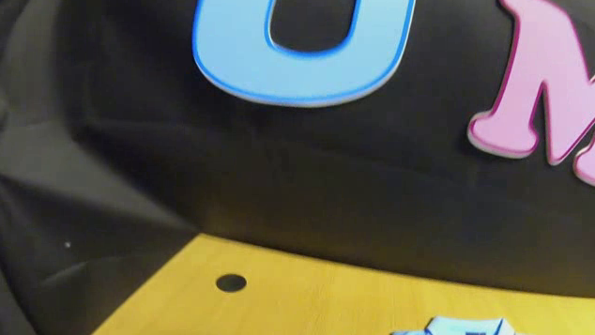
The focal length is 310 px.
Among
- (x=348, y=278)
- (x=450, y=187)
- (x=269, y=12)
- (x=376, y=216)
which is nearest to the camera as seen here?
(x=269, y=12)

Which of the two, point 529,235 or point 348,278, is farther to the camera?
point 348,278

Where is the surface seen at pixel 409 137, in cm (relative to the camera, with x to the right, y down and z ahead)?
(14.7, -5.0, 38.9)

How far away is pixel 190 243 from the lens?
0.602 m

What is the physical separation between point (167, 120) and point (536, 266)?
74.3cm

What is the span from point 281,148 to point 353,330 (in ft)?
1.080

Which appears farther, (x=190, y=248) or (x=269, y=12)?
(x=190, y=248)

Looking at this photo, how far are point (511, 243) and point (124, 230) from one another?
2.451ft

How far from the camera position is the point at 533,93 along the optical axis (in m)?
0.312

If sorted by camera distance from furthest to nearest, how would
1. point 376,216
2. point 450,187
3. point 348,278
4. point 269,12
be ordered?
point 348,278 > point 376,216 > point 450,187 > point 269,12

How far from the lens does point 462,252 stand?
46.6 cm

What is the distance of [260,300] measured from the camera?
45.4cm

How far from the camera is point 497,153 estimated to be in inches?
14.26

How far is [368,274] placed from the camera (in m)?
0.549

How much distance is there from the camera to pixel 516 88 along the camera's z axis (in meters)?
0.318

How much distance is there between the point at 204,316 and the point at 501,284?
584 mm

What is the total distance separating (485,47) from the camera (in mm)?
309

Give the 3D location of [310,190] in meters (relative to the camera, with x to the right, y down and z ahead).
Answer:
(0.019, 0.039, 0.467)

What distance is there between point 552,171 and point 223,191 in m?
0.537

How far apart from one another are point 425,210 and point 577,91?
0.337 m

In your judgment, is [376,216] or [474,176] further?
[376,216]

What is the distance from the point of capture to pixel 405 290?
0.502 m

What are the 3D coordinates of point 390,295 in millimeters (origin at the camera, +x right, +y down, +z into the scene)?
(167, 261, 487)
